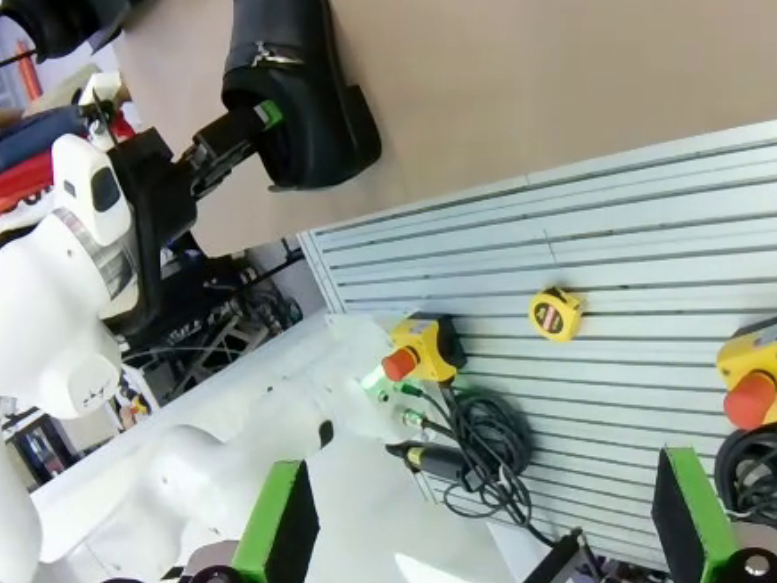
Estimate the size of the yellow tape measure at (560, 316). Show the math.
Real size ≈ 6.0 cm
Opposite edges: (531, 302), (578, 325)
Size in pixels = √((578 − 531)² + (325 − 302)²) = 52 px
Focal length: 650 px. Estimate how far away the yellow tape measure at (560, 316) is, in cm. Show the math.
Distance = focal length × real size ÷ size in pixels = 650 × 6.0 ÷ 52 = 75.0 cm
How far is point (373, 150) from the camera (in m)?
0.568
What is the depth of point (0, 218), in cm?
138.6
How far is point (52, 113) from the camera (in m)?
1.531
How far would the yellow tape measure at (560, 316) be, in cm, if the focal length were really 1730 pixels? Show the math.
Distance = focal length × real size ÷ size in pixels = 1730 × 6.0 ÷ 52 = 199.6 cm
